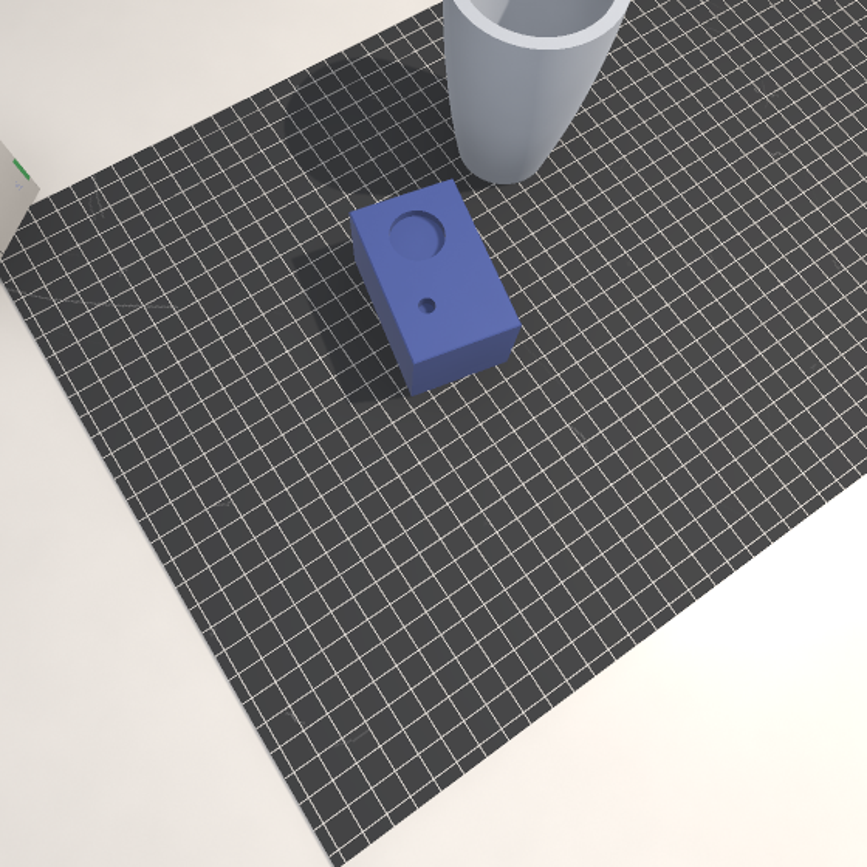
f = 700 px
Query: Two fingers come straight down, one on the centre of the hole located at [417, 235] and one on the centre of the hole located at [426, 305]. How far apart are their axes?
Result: 2.8 centimeters
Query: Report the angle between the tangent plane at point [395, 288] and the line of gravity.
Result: 90°
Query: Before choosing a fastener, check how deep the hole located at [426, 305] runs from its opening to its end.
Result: 0.5 centimeters
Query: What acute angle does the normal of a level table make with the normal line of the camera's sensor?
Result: 16°
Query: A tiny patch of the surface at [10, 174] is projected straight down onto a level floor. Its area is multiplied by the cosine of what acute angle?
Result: 90°
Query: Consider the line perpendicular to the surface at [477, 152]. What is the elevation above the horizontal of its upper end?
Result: 11°
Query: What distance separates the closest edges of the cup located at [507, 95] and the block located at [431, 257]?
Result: 2.2 centimeters
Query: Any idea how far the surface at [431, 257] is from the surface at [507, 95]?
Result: 6.0 centimeters
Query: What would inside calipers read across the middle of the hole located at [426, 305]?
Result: 0.6 centimeters
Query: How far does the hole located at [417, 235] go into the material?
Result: 0.4 centimeters
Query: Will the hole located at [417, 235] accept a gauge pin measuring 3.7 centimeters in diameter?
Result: No
